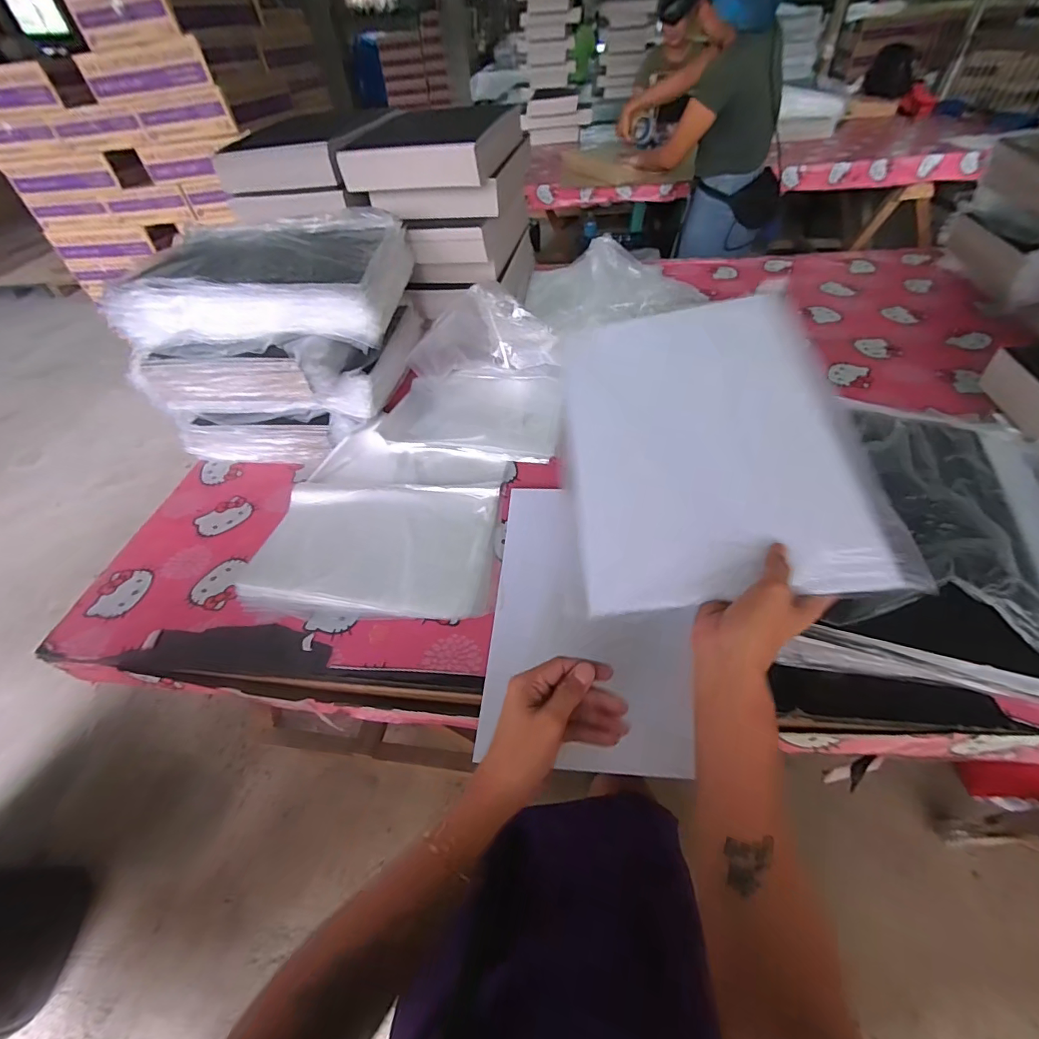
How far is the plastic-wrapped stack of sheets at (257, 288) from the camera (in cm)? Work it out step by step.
Opposite edges: (111, 284), (407, 284)
Real size ≈ 49.4 cm
Size in the image = 407 - 111 = 296 px
Focal length ≈ 470 px
Depth = focal length * real size / size in the image = 470 * 49.4 / 296 = 78.4 cm
